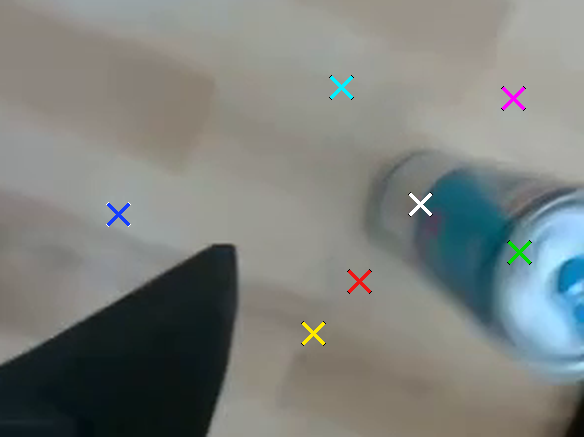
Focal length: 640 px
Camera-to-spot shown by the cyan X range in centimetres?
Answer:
28.3 cm.
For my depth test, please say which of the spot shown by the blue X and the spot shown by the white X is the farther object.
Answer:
The spot shown by the blue X.
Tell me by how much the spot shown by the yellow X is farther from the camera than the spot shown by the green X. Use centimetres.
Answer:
13.8 cm.
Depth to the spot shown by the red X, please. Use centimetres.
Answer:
30.0 cm.
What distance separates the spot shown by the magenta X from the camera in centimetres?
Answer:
29.2 cm.
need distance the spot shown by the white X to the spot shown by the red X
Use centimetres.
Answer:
7.9 cm.
